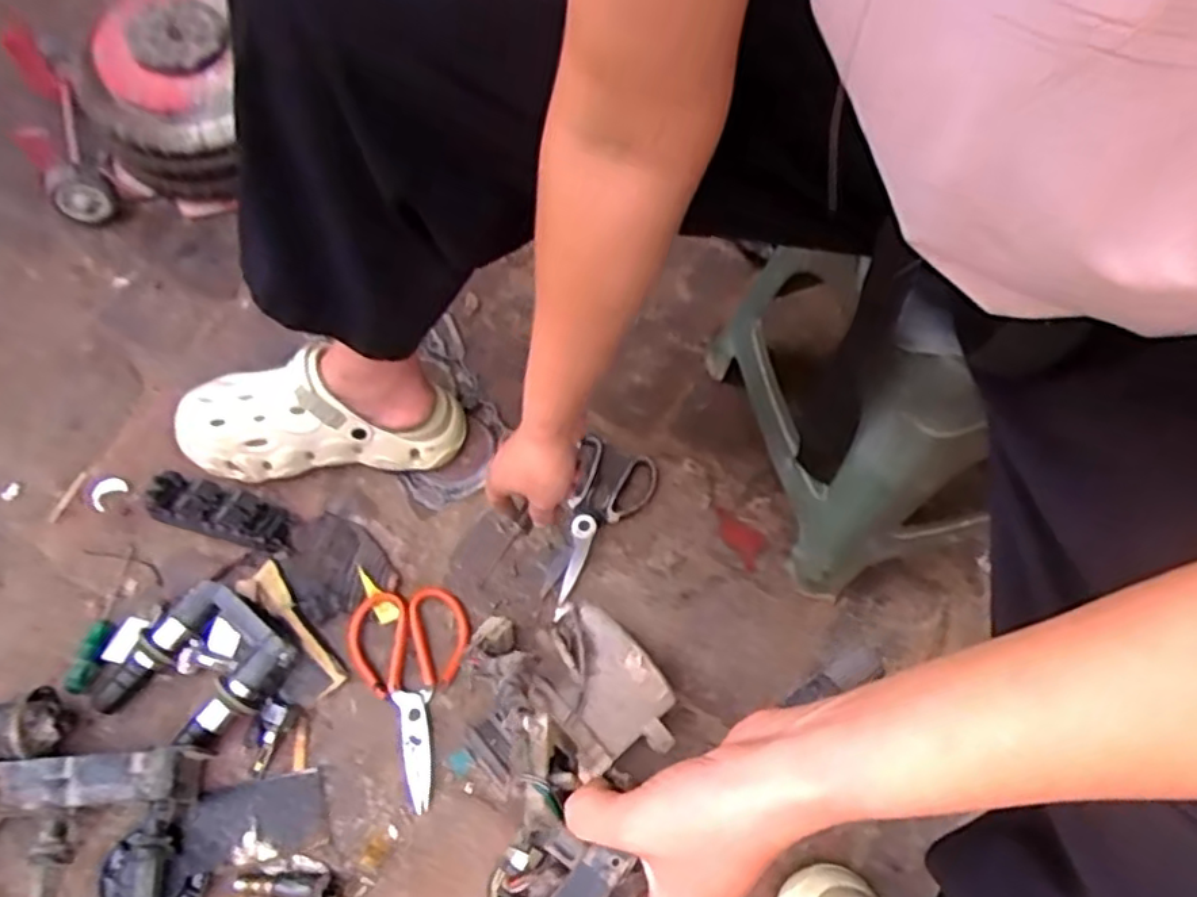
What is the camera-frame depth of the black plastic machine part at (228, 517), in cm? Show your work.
Edge pixels: (145, 490), (291, 533)
Actual size across the line of sight ≈ 14.5 cm
Size in pixels = sqrt((291 - 145)^2 + (533 - 490)^2) = 152 px
Focal length ≈ 810 px
Depth = focal length * actual size / size in pixels = 810 * 14.5 / 152 = 77.3 cm
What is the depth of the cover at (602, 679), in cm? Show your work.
Edge pixels: (584, 602), (661, 753)
Actual size across the line of sight ≈ 13.9 cm
Size in pixels = sqrt((661 - 584)^2 + (753 - 602)^2) = 169 px
Depth = focal length * actual size / size in pixels = 810 * 13.9 / 169 = 66.6 cm
